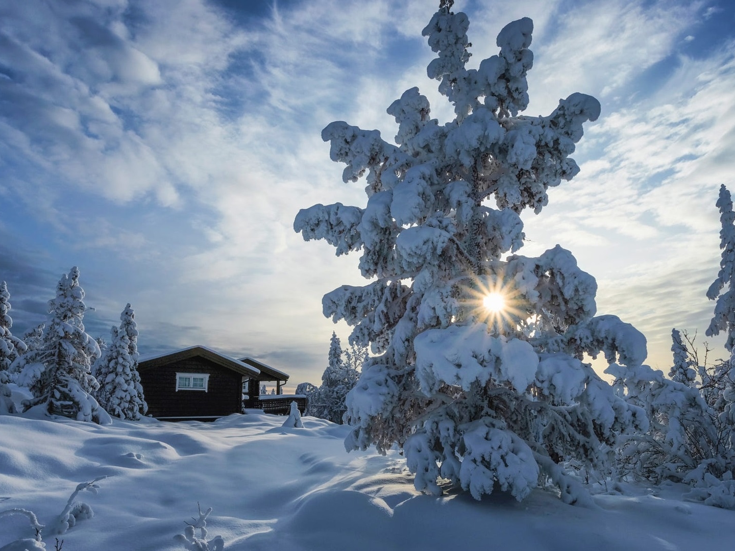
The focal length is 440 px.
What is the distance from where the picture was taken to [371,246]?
8117mm

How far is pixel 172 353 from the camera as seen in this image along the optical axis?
2737 cm

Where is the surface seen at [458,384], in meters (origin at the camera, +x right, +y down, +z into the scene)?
(1.29, 1.52, 6.21)

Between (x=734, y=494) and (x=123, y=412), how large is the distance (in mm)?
24690

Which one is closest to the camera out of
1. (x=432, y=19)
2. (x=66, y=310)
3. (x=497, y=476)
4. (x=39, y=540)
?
(x=39, y=540)

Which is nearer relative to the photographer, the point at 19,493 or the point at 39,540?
the point at 39,540

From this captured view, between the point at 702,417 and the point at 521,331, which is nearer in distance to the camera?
the point at 521,331

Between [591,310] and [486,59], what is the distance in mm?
5153

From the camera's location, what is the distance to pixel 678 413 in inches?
395

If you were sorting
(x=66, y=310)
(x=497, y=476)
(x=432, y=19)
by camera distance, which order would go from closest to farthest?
(x=497, y=476), (x=432, y=19), (x=66, y=310)

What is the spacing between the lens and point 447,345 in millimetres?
6323

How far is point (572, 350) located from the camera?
740 cm

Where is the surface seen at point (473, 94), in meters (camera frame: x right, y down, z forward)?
(2.17, -3.66, 8.94)

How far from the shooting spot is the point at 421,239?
279 inches

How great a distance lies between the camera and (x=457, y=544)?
565 cm

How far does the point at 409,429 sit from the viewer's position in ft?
27.2

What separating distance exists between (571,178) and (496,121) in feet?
6.33

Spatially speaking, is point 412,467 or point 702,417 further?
point 702,417

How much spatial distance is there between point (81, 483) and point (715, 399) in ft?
54.3

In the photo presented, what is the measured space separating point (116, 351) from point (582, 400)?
80.0 ft

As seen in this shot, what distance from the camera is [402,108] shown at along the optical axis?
9.65 m

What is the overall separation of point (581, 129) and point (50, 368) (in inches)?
835

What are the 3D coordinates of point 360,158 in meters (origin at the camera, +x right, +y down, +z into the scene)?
(-0.12, -2.41, 9.16)
